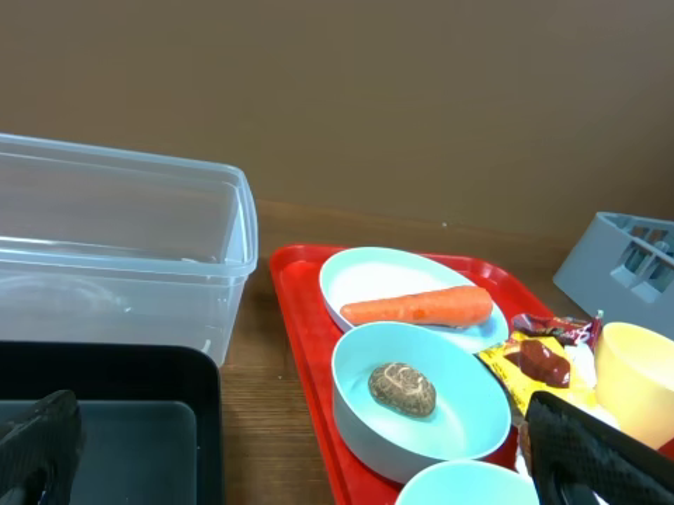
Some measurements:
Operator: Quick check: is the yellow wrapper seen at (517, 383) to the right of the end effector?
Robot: yes
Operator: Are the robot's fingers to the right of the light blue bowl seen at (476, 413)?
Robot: no
